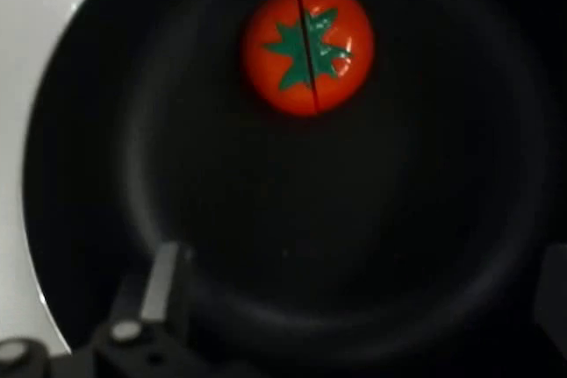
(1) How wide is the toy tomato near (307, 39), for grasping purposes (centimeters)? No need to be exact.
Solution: 6 cm
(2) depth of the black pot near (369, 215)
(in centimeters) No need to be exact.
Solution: 34 cm
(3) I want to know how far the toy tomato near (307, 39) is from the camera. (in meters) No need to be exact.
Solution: 0.29 m
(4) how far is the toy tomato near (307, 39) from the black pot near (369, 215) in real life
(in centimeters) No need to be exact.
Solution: 10 cm
